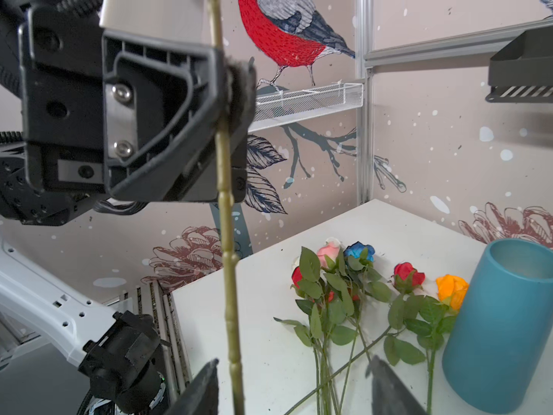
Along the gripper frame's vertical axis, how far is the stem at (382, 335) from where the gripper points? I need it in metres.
0.279 m down

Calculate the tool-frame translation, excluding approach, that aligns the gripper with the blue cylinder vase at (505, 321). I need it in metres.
0.229 m right and 0.125 m down

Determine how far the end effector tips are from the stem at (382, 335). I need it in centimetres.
41.3 cm

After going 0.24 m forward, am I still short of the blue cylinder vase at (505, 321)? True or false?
False

